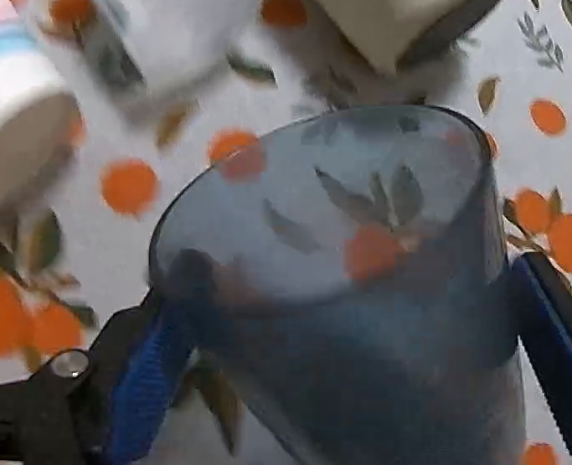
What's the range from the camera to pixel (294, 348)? approx. 3.2 in
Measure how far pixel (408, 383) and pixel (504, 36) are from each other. approx. 8.5 in
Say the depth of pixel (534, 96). approx. 8.7 in
